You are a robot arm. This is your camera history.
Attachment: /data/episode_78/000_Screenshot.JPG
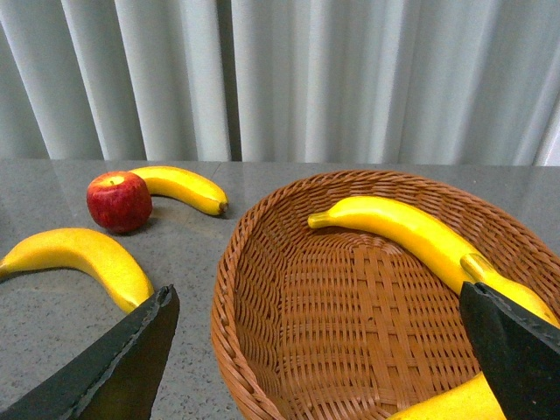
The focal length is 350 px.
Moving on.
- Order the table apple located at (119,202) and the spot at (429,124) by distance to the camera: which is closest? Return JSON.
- {"result": "table apple located at (119,202)"}
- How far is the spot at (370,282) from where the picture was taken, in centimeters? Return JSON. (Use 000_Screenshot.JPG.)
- {"result_cm": 31.8}
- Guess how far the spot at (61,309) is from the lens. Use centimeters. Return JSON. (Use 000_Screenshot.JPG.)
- {"result_cm": 30.7}
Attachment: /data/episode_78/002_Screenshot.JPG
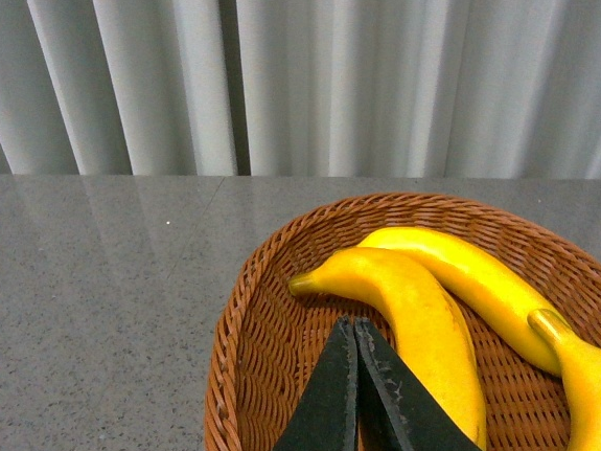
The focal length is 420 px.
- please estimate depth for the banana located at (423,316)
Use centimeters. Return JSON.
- {"result_cm": 22.7}
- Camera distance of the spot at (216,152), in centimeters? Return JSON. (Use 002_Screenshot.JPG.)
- {"result_cm": 59.0}
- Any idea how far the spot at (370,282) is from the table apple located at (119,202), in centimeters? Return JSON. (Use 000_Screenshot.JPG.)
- {"result_cm": 27.8}
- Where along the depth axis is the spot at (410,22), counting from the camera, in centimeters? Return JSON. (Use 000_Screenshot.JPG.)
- {"result_cm": 51.4}
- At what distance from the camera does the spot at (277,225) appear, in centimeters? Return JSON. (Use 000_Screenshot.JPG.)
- {"result_cm": 34.7}
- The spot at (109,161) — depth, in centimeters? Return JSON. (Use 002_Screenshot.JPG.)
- {"result_cm": 61.9}
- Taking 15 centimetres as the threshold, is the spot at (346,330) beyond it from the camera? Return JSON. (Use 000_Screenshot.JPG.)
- {"result": true}
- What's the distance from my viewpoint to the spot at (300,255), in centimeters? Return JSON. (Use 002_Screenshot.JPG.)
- {"result_cm": 33.7}
